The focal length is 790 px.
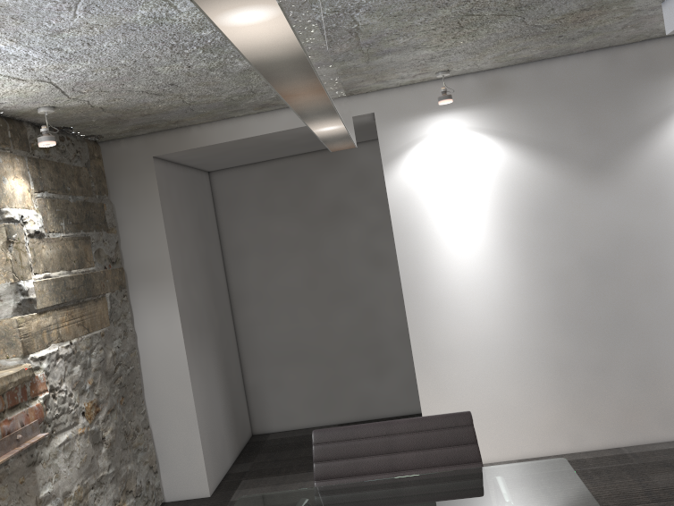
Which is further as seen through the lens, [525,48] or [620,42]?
[620,42]

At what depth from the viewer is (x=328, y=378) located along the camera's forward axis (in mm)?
5887

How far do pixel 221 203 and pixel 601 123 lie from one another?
2778 mm

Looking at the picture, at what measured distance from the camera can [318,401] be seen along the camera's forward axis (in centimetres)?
590

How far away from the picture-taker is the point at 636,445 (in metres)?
4.39

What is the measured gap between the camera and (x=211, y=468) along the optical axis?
4709mm

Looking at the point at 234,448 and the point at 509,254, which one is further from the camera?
the point at 234,448

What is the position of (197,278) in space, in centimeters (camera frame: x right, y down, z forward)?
(-90, 17, 511)

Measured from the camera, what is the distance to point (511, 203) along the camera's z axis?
440 centimetres

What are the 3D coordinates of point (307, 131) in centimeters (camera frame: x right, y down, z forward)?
(-17, -72, 472)

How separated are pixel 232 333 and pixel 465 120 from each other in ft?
8.05

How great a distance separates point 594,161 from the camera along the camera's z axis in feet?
14.3

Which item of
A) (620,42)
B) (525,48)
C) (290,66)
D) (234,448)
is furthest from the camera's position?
(234,448)

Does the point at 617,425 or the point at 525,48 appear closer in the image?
the point at 525,48

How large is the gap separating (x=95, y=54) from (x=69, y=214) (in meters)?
1.39

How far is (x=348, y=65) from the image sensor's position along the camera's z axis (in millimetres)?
3635

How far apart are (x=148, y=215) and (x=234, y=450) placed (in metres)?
1.79

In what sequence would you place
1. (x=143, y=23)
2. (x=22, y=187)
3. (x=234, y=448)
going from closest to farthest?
1. (x=143, y=23)
2. (x=22, y=187)
3. (x=234, y=448)

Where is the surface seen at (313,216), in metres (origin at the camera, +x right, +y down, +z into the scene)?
(-0.18, -0.27, 5.85)

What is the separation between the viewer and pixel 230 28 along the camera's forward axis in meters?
0.80

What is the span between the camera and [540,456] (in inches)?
175

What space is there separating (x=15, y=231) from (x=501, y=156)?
2.54 metres

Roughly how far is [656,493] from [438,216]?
1.75 metres
